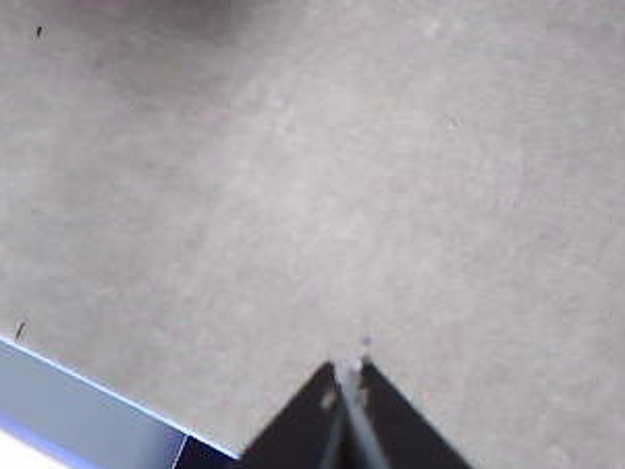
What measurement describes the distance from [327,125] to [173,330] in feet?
0.394

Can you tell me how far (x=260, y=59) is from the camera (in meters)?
0.449

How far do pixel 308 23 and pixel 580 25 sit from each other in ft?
0.414

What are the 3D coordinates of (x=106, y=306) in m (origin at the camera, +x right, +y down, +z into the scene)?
(-0.099, 0.034, 0.455)

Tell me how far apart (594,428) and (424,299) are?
0.284 ft

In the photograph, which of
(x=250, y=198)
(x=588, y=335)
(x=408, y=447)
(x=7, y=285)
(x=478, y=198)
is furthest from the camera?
(x=7, y=285)

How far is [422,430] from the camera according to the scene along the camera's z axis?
107 millimetres

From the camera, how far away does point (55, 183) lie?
0.477 meters

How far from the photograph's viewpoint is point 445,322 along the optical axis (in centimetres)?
39.9

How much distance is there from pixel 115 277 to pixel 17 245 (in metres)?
0.059

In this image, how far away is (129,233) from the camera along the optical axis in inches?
18.01

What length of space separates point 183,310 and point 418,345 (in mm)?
114

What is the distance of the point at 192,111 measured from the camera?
457 millimetres

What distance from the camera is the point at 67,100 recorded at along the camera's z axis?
482 mm

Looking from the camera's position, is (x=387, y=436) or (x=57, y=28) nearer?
(x=387, y=436)

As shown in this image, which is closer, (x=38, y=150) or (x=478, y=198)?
(x=478, y=198)

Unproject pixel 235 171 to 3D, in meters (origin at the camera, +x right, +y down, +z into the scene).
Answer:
(-0.036, -0.030, 0.444)

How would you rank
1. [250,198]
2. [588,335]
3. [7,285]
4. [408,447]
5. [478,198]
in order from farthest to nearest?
[7,285] → [250,198] → [478,198] → [588,335] → [408,447]

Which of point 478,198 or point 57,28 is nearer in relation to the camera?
point 478,198

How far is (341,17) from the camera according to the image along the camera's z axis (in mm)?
438

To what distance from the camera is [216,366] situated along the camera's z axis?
16.98 inches

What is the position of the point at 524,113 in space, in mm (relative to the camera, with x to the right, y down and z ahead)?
(92, -53, 401)
